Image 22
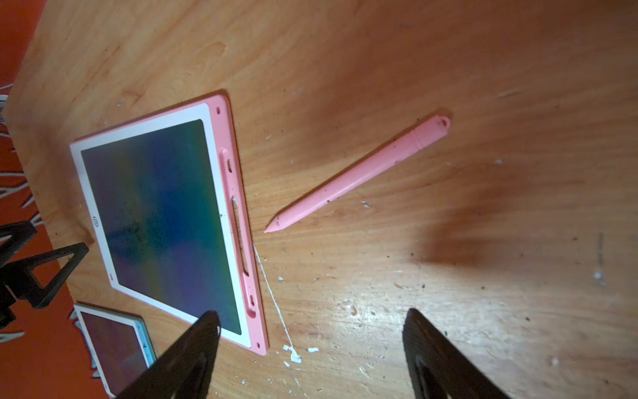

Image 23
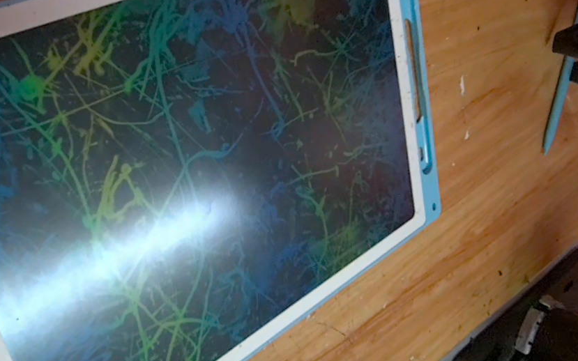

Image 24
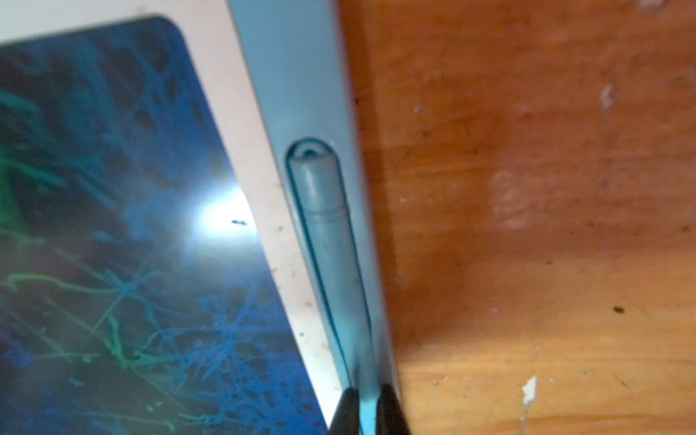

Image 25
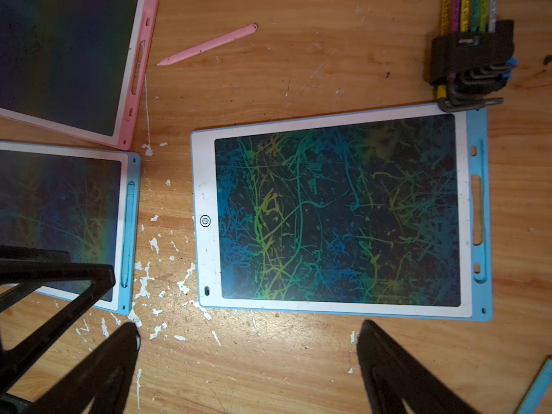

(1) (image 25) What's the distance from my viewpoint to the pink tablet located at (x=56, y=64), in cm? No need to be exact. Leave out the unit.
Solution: 27
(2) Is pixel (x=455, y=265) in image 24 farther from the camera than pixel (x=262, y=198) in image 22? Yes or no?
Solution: no
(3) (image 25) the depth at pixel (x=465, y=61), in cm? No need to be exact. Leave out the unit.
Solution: 21
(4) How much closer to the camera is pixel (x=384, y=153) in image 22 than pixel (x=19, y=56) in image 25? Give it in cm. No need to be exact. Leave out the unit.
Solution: 17
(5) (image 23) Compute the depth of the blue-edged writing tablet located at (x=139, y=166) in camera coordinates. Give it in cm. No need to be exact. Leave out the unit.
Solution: 19
